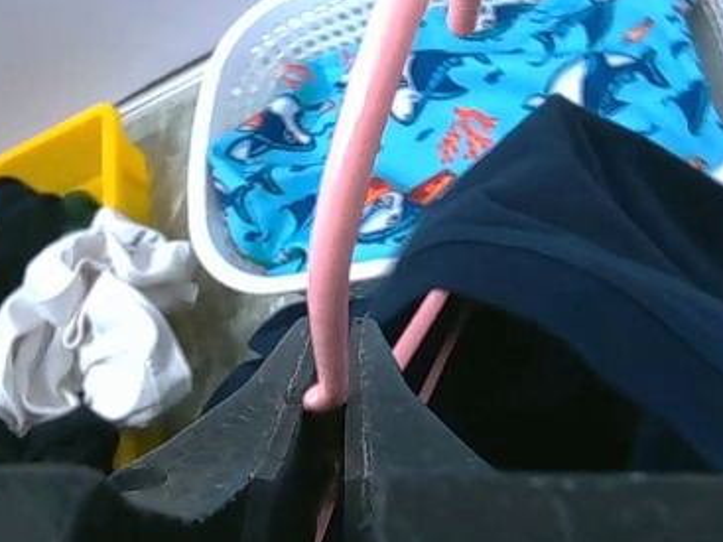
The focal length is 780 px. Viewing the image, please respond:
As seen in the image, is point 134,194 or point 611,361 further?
point 134,194

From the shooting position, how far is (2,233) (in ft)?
1.76

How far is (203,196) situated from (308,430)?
0.42 metres

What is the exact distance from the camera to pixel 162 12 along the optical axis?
64.4cm

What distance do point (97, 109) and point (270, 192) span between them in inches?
8.58

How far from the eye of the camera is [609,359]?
0.752ft

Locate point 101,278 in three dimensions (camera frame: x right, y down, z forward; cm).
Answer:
(-16.7, 0.5, 49.7)

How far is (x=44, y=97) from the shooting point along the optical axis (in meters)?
0.69

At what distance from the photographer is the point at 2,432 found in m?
0.49

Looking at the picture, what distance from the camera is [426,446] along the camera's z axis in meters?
0.09

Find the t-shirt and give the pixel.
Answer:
(615, 261)

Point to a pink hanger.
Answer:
(385, 91)

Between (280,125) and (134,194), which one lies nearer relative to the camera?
(280,125)

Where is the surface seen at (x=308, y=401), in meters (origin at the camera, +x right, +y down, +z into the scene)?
(-0.007, 0.017, 0.105)

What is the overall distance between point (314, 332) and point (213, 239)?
40.2 centimetres

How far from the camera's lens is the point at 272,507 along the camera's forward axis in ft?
0.22

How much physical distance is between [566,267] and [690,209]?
145mm

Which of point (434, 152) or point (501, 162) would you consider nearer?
point (501, 162)

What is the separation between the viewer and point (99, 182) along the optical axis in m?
0.68
